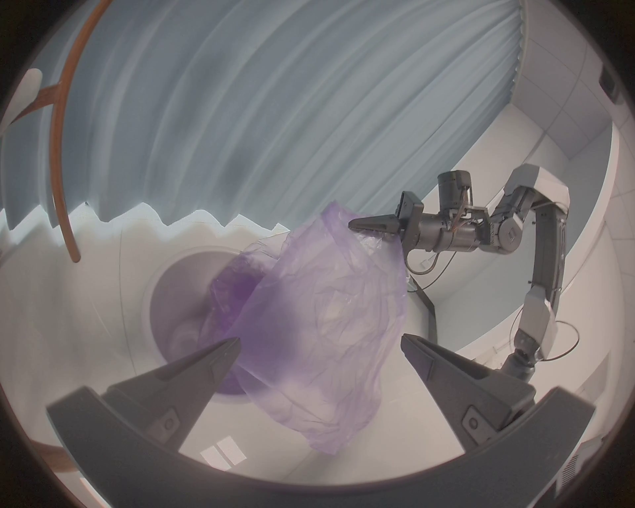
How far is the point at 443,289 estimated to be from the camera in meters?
1.67

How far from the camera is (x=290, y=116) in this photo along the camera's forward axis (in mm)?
402

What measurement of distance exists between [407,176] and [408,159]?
179 mm

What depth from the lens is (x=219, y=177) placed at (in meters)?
0.50

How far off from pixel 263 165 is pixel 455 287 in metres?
2.17

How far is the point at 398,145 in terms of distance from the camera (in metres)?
0.79

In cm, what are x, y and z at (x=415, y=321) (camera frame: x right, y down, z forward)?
(80.8, 55.0, 123.3)

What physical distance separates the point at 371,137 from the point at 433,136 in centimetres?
61.6

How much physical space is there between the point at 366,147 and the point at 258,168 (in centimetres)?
48.7

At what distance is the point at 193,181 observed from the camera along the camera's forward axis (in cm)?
41.6

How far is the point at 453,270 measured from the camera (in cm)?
161.2

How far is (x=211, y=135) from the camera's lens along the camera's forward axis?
1.118 ft

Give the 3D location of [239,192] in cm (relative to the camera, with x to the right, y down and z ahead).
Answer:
(-26.0, -21.1, 52.7)

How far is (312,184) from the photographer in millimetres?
749

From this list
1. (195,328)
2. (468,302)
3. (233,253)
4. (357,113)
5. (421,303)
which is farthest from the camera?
(421,303)

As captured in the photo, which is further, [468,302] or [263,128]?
[468,302]

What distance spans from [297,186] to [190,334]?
24.18 inches

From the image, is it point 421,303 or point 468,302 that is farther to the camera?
point 421,303

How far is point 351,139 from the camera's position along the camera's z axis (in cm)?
63.8

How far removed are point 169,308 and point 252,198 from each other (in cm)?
54.1

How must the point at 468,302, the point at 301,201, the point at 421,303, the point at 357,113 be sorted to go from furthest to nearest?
the point at 421,303, the point at 468,302, the point at 301,201, the point at 357,113

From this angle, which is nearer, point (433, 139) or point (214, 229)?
point (214, 229)

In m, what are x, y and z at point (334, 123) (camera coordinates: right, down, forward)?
(0.062, -0.474, 0.522)
